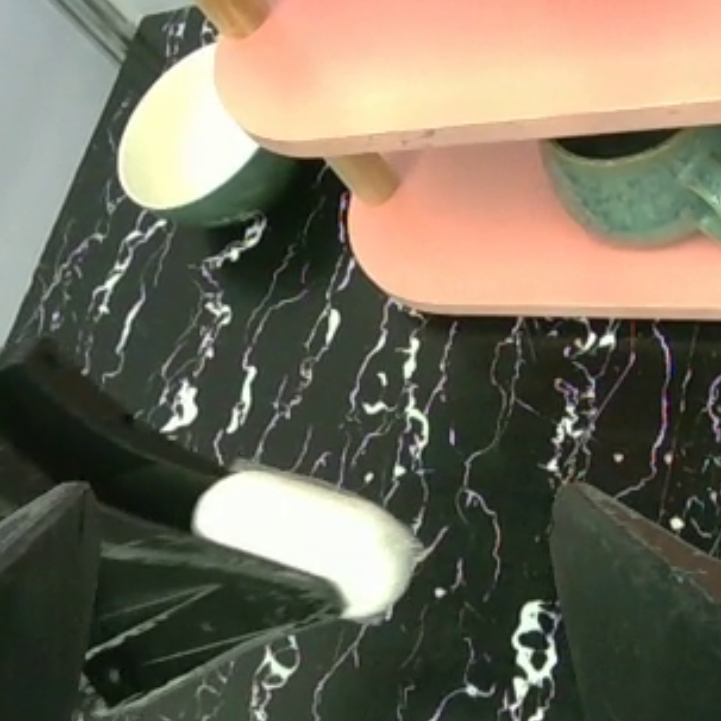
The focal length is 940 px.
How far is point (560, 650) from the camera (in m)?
0.49
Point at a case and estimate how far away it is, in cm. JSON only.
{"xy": [301, 531], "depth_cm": 27.4}
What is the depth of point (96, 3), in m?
0.93
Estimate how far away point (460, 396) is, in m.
0.58
